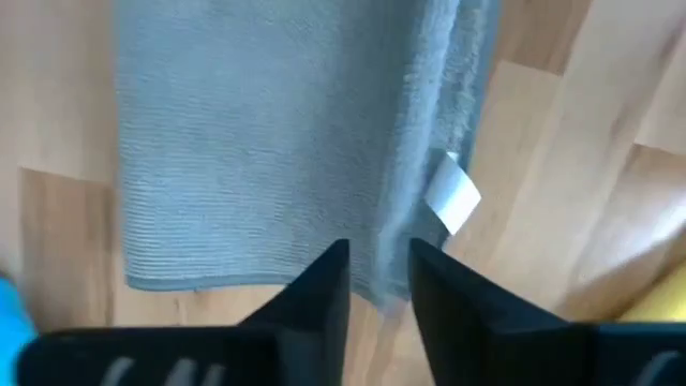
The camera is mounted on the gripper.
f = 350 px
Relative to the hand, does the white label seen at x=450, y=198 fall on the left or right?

It's right for the white label seen at x=450, y=198.

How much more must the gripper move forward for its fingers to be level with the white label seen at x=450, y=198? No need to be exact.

Close to 42 mm.

